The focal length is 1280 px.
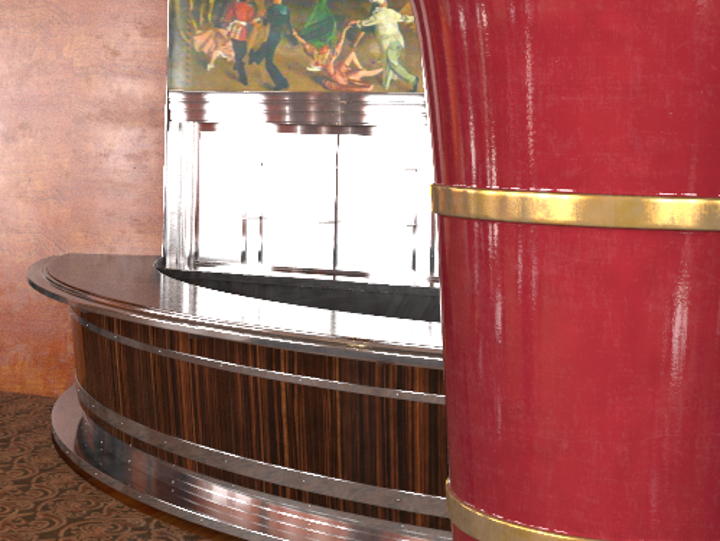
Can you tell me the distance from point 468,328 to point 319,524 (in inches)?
202

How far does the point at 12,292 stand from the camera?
30.2 feet

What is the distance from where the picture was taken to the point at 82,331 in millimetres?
7400

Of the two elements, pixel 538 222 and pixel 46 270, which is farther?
pixel 46 270

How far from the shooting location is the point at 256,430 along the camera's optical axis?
6012 millimetres

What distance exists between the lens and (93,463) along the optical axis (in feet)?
22.8

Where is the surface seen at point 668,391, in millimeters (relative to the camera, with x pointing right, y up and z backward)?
(198, -77, -844)

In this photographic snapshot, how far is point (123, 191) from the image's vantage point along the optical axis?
9.01m

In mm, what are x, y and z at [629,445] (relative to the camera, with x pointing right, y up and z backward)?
(174, -112, -850)

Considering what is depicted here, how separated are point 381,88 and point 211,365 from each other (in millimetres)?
3016

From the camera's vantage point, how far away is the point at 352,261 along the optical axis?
888 centimetres

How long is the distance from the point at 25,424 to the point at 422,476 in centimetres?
363

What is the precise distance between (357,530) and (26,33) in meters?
4.91

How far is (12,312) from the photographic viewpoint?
9231 mm

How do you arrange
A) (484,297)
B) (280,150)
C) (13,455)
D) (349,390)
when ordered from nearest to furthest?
(484,297) < (349,390) < (13,455) < (280,150)

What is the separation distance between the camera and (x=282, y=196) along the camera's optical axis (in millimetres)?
9007

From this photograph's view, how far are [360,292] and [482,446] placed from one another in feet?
24.6

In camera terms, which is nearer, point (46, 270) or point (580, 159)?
point (580, 159)

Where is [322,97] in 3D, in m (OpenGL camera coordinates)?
(-0.25, 1.17, -8.59)

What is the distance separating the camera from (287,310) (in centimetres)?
626

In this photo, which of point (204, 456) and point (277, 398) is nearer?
point (277, 398)

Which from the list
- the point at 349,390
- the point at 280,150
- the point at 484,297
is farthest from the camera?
the point at 280,150

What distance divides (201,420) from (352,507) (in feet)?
3.12
